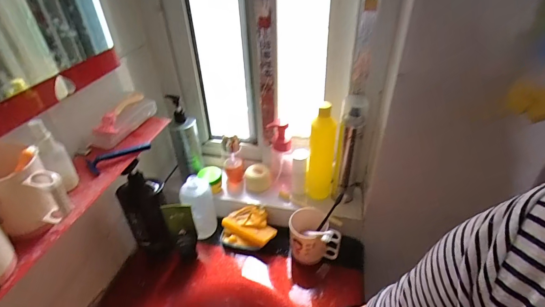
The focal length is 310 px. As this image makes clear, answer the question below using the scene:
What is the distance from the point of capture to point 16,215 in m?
0.372

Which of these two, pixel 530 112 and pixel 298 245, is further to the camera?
pixel 298 245

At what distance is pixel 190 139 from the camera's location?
0.769 metres

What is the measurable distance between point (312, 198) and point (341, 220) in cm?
11.7

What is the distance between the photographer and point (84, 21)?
0.761 meters

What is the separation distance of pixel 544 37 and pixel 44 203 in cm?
67.8

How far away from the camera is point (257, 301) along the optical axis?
65.5 cm

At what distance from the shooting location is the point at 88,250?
0.610 metres

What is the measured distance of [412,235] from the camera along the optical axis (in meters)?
0.799

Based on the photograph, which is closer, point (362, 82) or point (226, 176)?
point (362, 82)

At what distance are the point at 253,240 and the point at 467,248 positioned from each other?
1.757 ft

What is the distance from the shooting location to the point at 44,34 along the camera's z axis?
2.536 ft

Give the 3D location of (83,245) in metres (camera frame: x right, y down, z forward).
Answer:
(-0.362, 0.175, 0.600)

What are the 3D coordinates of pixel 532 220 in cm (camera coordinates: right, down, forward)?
(16.5, 4.3, 19.9)

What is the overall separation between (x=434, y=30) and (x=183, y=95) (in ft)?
1.866

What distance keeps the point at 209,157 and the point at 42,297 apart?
47.0 cm

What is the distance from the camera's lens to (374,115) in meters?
0.676

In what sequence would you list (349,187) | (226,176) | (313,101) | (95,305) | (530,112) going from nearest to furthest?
1. (530,112)
2. (95,305)
3. (349,187)
4. (226,176)
5. (313,101)

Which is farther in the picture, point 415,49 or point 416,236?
point 416,236

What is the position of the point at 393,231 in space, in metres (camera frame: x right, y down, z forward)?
(0.307, 0.198, 0.799)

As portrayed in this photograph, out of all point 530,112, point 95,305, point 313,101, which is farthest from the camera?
point 313,101

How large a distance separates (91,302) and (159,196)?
0.242m

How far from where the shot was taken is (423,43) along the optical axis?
1.615 ft
